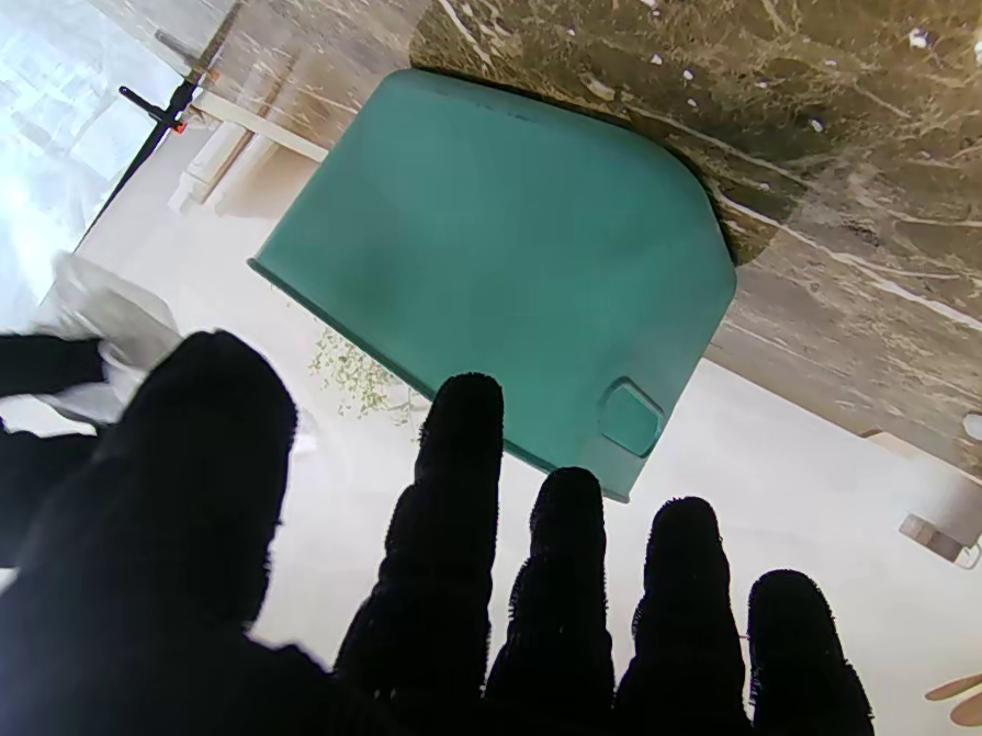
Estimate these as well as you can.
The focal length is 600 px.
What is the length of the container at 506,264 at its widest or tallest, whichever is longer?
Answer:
About 0.23 meters, I think.
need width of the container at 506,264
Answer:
Probably around 0.14 meters.
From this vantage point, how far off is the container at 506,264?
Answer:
Somewhere near 0.26 meters.
